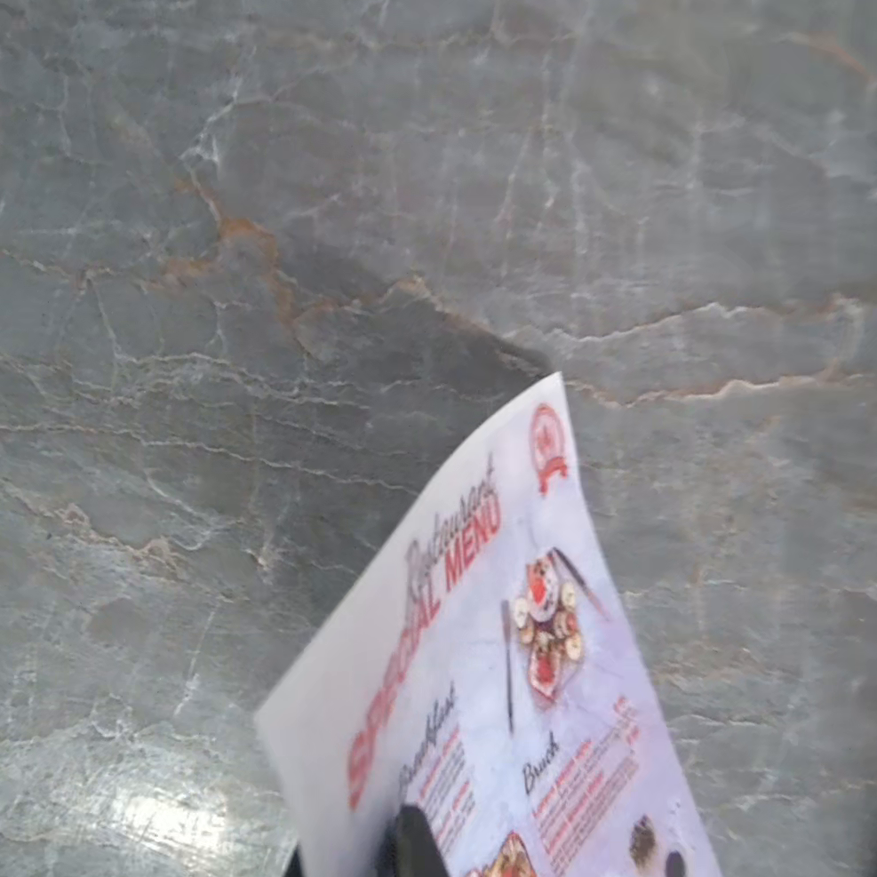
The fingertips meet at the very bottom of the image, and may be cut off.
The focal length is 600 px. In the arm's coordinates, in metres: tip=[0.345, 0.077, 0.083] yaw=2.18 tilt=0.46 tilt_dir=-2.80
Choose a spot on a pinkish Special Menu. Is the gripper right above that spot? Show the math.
Pinkish Special Menu: at (463, 697)
Where the gripper would land: (361, 842)
Offset right in the picture ≈ 0.027 m
Offset up in the picture ≈ 0.011 m
Picture right, in the arm's axes = (cos(yaw), sin(yaw)) = (cos(2.18), sin(2.18)) = (-0.572, 0.820)
Picture up, in the arm's axes = (-sin(yaw), cos(yaw)) = (-0.820, -0.572)
Move = offset right × picture right + offset up × picture up = 0.027 × (-0.572, 0.820) + 0.011 × (-0.820, -0.572) = (-0.024, 0.016) m
Goal = tip + move = (0.345, 0.077) + (-0.024, 0.016) = (0.321, 0.093) m
Distance to move = √((-0.024)² + 0.016²) = 0.029 m
Lined up (within 0.02 m)? 0.029 ≥ 0.02, so no
